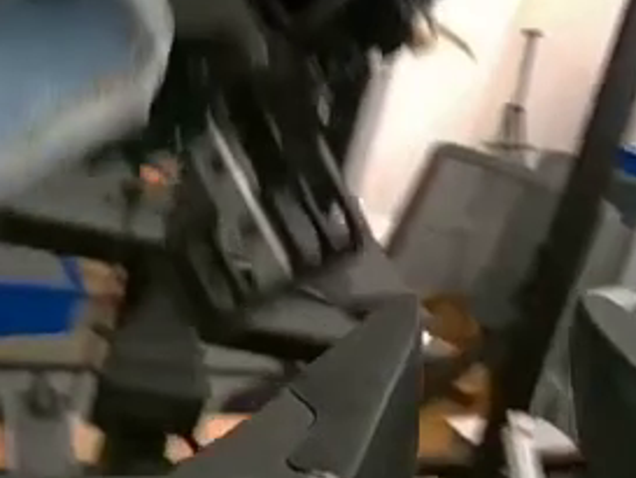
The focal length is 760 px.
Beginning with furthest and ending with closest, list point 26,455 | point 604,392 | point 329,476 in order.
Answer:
point 26,455 > point 604,392 > point 329,476

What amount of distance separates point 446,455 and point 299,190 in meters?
0.651

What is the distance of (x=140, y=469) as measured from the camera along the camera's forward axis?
65.2cm

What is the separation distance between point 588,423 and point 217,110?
15.5cm

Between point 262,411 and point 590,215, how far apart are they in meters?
0.657

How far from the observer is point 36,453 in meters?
0.656

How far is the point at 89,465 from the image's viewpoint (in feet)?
2.190

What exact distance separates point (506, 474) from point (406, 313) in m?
0.739

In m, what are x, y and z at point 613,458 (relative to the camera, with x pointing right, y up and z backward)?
(0.034, -0.025, -0.085)

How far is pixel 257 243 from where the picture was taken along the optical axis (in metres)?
0.223

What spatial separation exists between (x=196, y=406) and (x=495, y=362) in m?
0.301

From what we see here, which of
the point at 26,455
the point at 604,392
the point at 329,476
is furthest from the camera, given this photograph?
the point at 26,455

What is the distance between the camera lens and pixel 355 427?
66 millimetres

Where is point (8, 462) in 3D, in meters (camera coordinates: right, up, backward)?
(-0.247, -0.179, -0.651)

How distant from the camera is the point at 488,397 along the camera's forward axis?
77.1cm

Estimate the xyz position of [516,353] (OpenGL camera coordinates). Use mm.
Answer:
(198, -113, -740)

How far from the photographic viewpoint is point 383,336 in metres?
0.088

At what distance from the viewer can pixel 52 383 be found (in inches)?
29.26

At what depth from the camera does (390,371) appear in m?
0.078

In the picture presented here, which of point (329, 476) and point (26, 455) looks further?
point (26, 455)

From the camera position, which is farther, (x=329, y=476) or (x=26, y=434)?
(x=26, y=434)

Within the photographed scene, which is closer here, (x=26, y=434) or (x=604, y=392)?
(x=604, y=392)

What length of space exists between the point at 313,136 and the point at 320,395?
16.4 centimetres
